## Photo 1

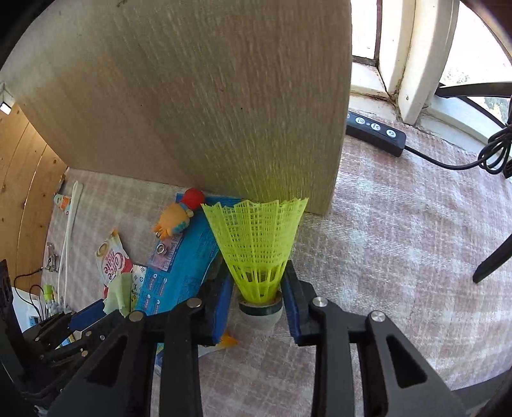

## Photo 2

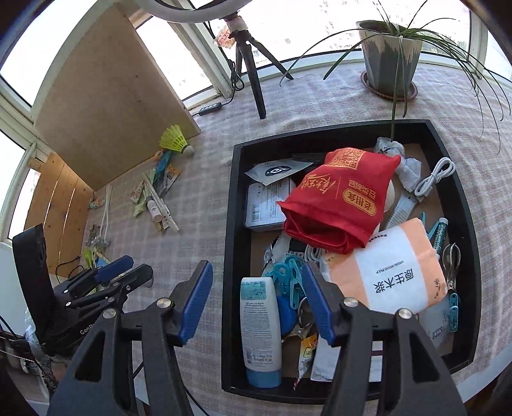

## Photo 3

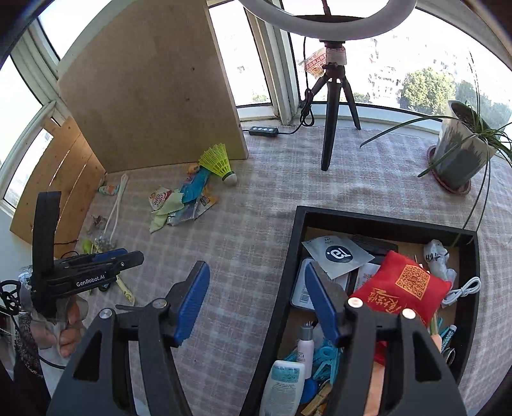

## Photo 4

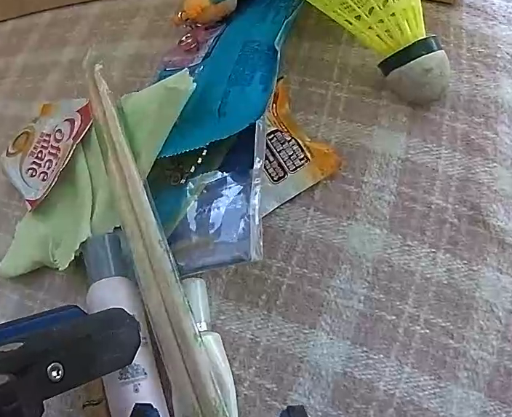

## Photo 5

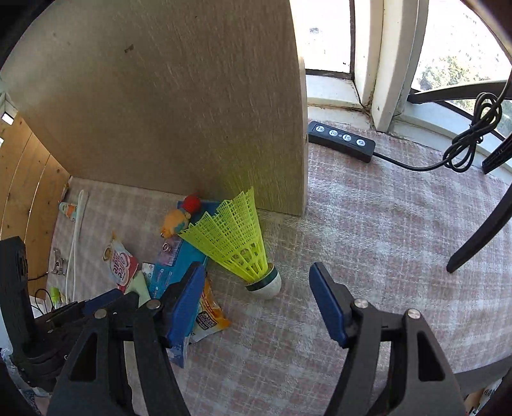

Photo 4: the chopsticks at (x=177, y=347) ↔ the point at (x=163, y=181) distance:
2.3 inches
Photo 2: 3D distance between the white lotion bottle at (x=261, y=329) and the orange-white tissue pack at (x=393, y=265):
5.7 inches
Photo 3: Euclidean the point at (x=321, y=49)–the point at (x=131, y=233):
20.3 inches
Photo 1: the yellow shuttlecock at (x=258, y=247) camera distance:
3.5 inches
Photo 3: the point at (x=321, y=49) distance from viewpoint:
8.1 inches
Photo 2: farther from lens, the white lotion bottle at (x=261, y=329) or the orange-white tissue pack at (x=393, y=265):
the white lotion bottle
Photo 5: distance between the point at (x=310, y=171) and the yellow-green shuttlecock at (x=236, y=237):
3.8 inches
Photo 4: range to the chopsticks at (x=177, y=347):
5.1 inches
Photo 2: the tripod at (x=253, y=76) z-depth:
12.1 inches
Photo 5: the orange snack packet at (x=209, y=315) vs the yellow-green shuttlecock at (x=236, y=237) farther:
the orange snack packet
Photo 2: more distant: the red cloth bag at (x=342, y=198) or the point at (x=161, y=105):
the point at (x=161, y=105)
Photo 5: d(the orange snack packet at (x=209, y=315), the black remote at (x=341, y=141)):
7.5 inches
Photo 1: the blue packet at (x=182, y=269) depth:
5.0 inches
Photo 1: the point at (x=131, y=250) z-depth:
6.6 inches
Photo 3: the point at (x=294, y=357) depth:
7.5 inches
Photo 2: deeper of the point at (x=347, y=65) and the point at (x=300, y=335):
the point at (x=347, y=65)
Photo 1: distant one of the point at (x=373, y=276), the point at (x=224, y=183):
the point at (x=224, y=183)
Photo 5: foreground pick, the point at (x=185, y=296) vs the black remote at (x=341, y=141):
the point at (x=185, y=296)
